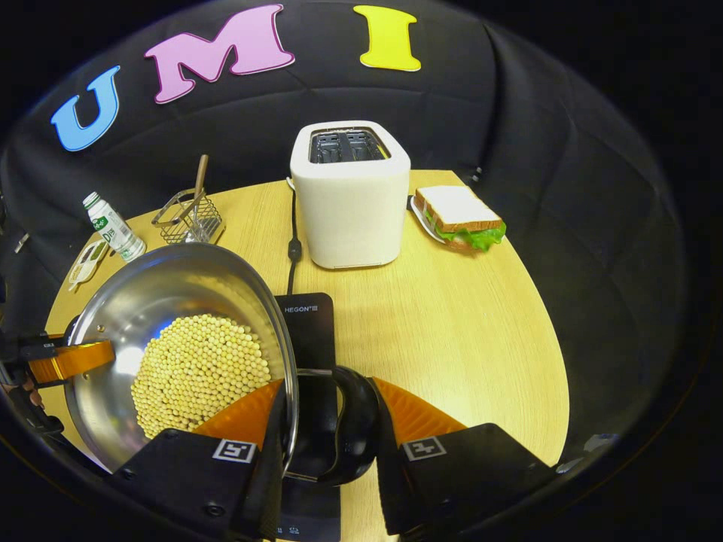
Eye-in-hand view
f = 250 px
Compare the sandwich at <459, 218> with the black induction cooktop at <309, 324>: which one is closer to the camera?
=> the black induction cooktop
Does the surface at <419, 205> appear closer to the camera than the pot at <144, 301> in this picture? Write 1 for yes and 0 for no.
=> 0
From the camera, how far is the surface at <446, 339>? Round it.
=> about 25 centimetres
